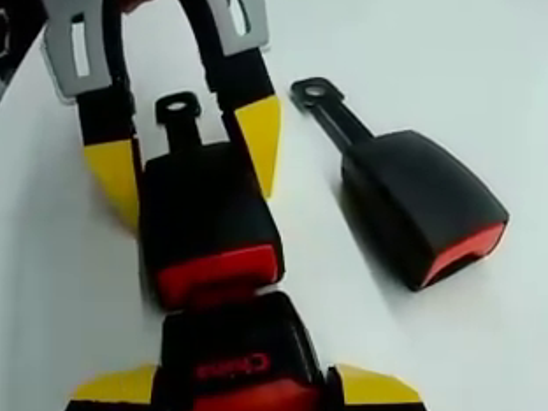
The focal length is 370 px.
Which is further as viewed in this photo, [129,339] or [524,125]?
[524,125]

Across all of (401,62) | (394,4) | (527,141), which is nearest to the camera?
(527,141)

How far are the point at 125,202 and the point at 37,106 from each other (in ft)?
0.581

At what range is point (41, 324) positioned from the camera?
0.442ft

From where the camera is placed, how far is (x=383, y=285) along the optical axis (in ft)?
0.493

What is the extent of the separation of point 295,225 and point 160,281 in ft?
0.226

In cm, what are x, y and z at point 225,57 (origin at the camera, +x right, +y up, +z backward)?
(-1.9, 6.3, -14.8)

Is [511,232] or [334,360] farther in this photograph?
[511,232]

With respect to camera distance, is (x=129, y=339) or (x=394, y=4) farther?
(x=394, y=4)

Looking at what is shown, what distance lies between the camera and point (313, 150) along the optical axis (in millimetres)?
205

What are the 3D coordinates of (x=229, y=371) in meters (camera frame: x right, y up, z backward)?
(-0.012, -0.049, -0.102)

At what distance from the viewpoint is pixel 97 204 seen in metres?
0.180

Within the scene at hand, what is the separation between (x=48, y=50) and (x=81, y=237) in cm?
9.2

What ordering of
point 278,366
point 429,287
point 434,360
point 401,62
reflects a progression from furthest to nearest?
1. point 401,62
2. point 429,287
3. point 434,360
4. point 278,366

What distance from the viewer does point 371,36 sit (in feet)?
1.014

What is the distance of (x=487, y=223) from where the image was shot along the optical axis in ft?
0.440

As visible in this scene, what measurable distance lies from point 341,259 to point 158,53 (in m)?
0.240

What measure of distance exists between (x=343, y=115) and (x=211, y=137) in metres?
0.079

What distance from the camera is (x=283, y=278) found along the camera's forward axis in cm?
15.3

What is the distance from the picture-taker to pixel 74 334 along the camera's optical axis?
5.23 inches

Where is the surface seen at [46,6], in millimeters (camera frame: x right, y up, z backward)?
(-88, 81, -112)

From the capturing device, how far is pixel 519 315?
0.137 metres

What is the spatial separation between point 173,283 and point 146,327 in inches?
1.06
